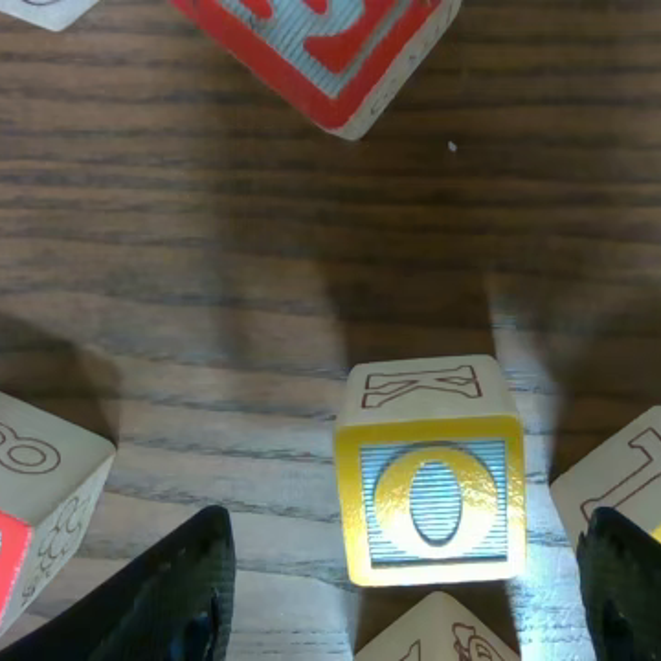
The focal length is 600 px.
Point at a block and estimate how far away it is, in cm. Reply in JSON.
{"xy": [428, 447], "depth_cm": 9.2}
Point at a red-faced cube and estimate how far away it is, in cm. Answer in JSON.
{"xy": [335, 52], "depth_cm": 7.7}
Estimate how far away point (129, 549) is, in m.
0.132
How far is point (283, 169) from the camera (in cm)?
11.0
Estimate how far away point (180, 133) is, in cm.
10.9
